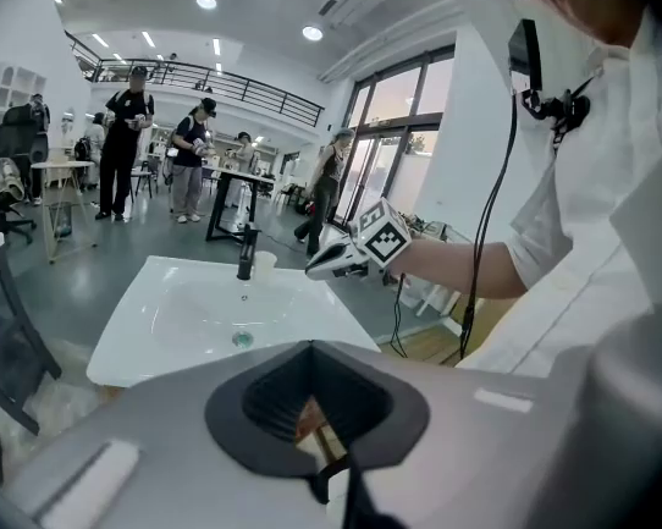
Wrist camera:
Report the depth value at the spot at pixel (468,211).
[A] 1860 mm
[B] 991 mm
A
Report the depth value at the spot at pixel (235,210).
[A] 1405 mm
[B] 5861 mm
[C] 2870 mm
C
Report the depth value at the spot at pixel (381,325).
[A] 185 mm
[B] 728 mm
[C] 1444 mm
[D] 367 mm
C
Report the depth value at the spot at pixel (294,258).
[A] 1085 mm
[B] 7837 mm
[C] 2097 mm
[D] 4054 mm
C
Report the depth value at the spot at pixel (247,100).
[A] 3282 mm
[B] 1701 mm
A
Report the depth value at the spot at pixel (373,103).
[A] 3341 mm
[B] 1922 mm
A
